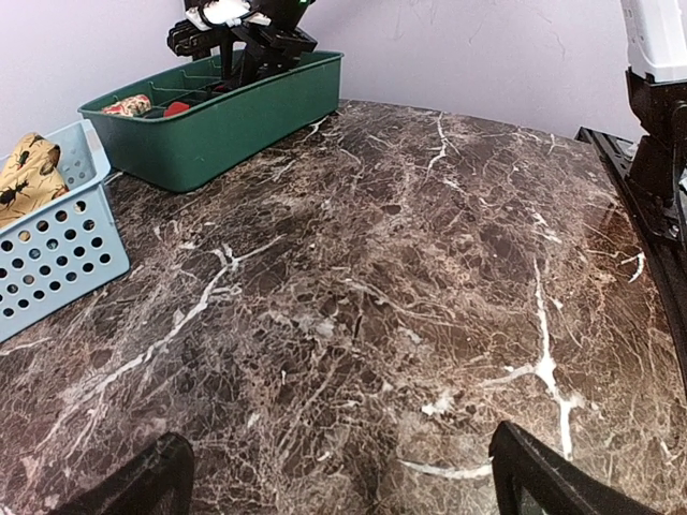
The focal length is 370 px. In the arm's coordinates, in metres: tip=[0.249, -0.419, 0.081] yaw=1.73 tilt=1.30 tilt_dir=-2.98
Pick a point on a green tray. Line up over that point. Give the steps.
Green tray: pixel (177, 152)
Where the gripper would land: (344, 505)
Error right in the picture ≈ -0.144 m
Error up in the picture ≈ 0.261 m
Picture right, in the arm's axes = (cos(yaw), sin(yaw)) = (cos(1.73), sin(1.73)) = (-0.159, 0.987)
Picture up, in the arm's axes = (-sin(yaw), cos(yaw)) = (-0.987, -0.159)
Move = error right × picture right + error up × picture up = -0.144 × (-0.159, 0.987) + 0.261 × (-0.987, -0.159) = (-0.235, -0.184) m
Goal = tip + move = (0.249, -0.419) + (-0.235, -0.184) = (0.014, -0.603) m
Distance to move = √((-0.235)² + (-0.184)²) = 0.298 m
Lined up before moving (within 0.02 m)? 0.298 ≥ 0.02, so no
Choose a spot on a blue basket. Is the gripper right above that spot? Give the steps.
Blue basket: pixel (60, 251)
Where the gripper would land: (344, 505)
Error right in the picture ≈ -0.190 m
Error up in the picture ≈ 0.125 m
Picture right, in the arm's axes = (cos(yaw), sin(yaw)) = (cos(1.73), sin(1.73)) = (-0.159, 0.987)
Picture up, in the arm's axes = (-sin(yaw), cos(yaw)) = (-0.987, -0.159)
Move = error right × picture right + error up × picture up = -0.190 × (-0.159, 0.987) + 0.125 × (-0.987, -0.159) = (-0.093, -0.207) m
Goal = tip + move = (0.249, -0.419) + (-0.093, -0.207) = (0.156, -0.626) m
Distance to move = √((-0.093)² + (-0.207)²) = 0.227 m
Lined up (within 0.02 m)? 0.227 ≥ 0.02, so no
